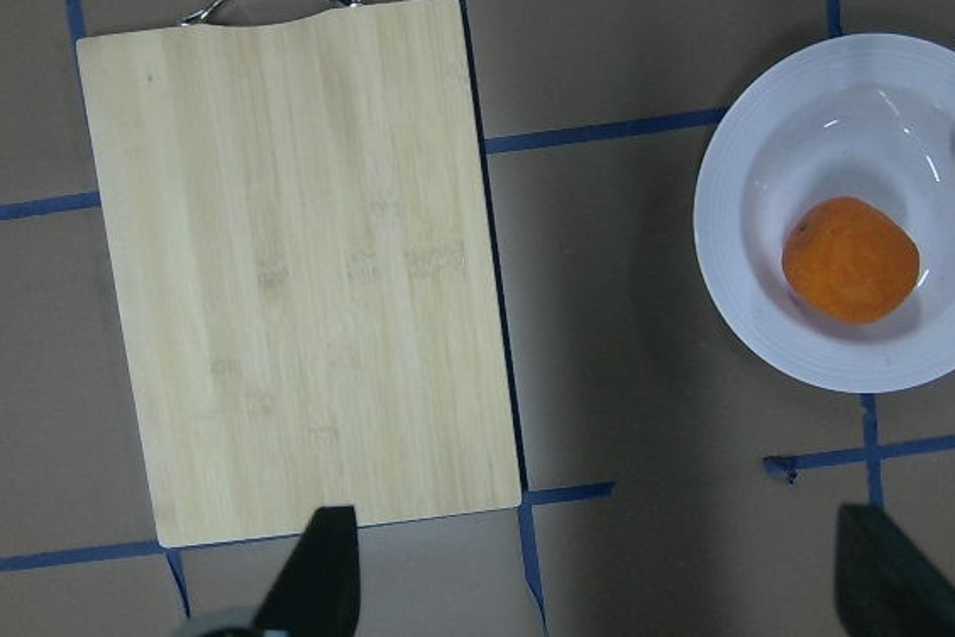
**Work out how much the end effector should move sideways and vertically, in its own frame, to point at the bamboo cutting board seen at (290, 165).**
Left by 16.6 centimetres and up by 7.1 centimetres

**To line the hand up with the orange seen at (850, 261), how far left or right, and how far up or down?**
Right by 17.8 centimetres and up by 1.4 centimetres

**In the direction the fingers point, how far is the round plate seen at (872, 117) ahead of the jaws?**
About 35.5 centimetres

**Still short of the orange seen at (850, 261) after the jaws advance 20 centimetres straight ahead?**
Yes

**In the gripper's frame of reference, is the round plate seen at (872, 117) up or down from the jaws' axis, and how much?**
Up by 10.1 centimetres

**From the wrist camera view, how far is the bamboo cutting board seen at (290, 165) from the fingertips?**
About 39.3 centimetres

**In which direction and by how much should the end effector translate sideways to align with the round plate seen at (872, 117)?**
Right by 20.8 centimetres

